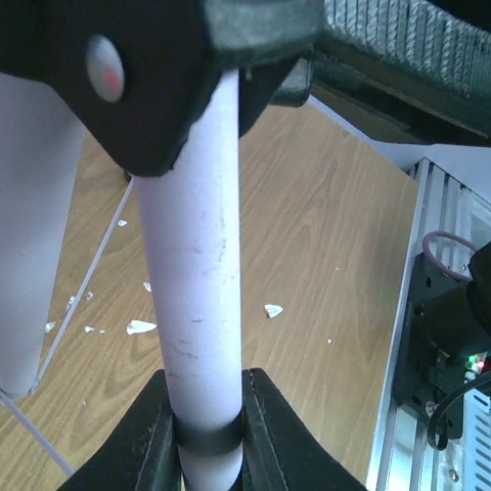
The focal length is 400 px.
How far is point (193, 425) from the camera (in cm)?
6.6
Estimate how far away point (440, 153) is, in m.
0.597
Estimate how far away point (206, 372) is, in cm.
6.6
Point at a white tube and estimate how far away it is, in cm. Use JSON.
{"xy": [190, 205], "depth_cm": 5.2}
